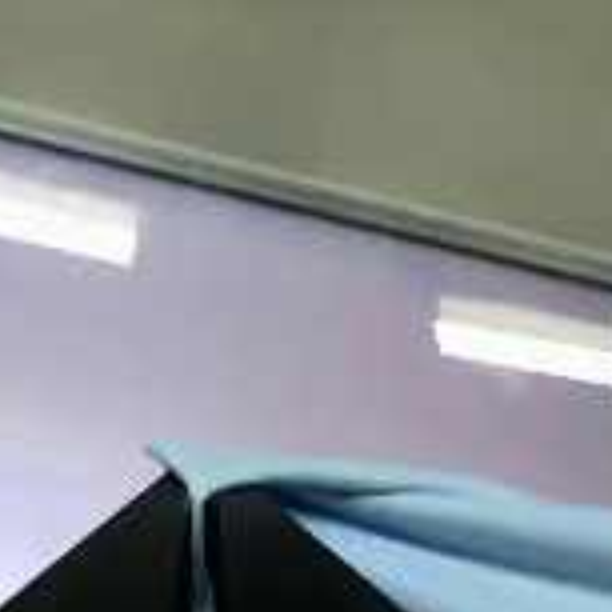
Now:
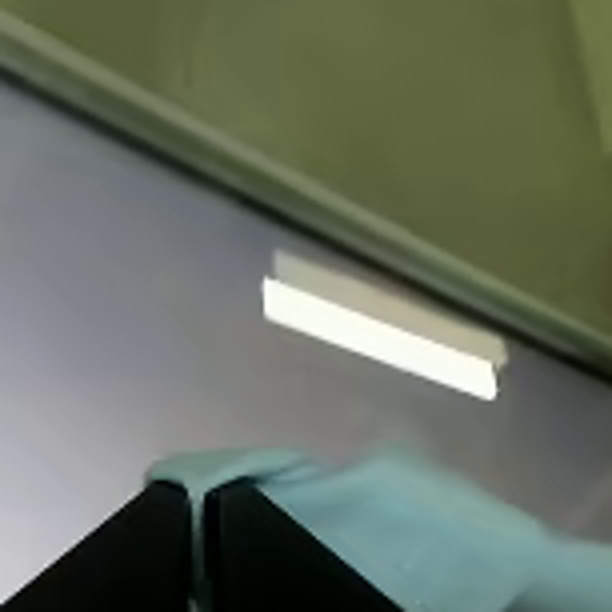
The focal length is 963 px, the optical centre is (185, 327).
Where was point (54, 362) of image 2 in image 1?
[195, 331]
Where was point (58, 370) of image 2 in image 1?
[199, 337]
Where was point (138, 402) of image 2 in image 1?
[266, 356]
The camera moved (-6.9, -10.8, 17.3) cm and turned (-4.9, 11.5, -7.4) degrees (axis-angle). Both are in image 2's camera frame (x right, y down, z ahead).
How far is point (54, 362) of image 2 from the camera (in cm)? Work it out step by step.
Match in image 1: (195, 331)
Lens distortion: small
With the camera's turn undone = (195, 331) rotated by (4.9, -11.5, 7.4) degrees = (4, 236)
Shift in y = 236 − 362 = -126 px
Pixels from centre = 236 − 327 = -91 px
Depth = (focal length × move down − pixels from centre × move ahead) ÷ shift = (963 × (-10.8) − (-91) × 17.3) ÷ (-126) = (-10400.4 − (-1574.3)) ÷ (-126) = -8826.1 ÷ (-126) = 70.0 cm
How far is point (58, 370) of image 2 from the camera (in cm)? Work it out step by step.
Match in image 1: (199, 337)
Lens distortion: small
With the camera's turn undone = (199, 337) rotated by (4.9, -11.5, 7.4) degrees = (8, 243)
Shift in y = 243 − 370 = -127 px
Pixels from centre = 243 − 327 = -84 px
Depth = (focal length × move down − pixels from centre × move ahead) ÷ shift = (963 × (-10.8) − (-84) × 17.3) ÷ (-127) = (-10400.4 − (-1453.2)) ÷ (-127) = -8947.2 ÷ (-127) = 70.5 cm
